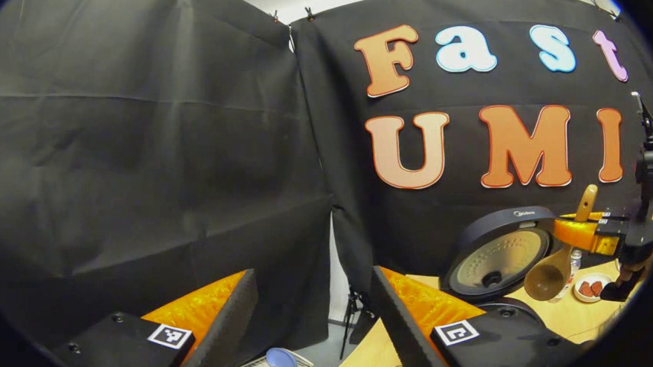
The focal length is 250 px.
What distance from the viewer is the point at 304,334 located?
3.835 feet

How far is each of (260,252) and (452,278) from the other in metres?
0.547

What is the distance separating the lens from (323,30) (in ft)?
3.325

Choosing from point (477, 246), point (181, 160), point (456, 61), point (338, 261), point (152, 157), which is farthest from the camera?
point (338, 261)

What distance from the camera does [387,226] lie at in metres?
1.085

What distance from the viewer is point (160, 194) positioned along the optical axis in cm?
43.8

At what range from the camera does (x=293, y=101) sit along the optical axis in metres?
1.007

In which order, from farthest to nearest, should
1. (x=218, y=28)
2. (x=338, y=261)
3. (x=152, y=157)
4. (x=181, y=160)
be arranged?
(x=338, y=261) → (x=218, y=28) → (x=181, y=160) → (x=152, y=157)

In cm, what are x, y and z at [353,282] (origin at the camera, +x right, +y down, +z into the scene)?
(15.7, 62.0, 124.3)

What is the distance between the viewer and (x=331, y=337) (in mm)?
1422

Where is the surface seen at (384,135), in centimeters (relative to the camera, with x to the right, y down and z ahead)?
(24.4, -22.0, 97.3)

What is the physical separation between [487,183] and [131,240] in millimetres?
1047

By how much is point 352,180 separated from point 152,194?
855 mm

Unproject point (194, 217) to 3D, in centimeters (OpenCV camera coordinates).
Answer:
(-30.9, 9.7, 51.4)

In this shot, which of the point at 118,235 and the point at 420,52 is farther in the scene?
the point at 420,52

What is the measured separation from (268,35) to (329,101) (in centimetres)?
45.9

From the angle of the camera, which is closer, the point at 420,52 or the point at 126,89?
the point at 126,89

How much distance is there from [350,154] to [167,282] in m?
0.921

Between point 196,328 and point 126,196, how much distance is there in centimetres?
44.3

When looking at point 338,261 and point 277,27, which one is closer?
point 277,27

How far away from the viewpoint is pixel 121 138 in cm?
35.8

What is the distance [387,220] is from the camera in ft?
3.522

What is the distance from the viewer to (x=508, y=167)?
0.685 m
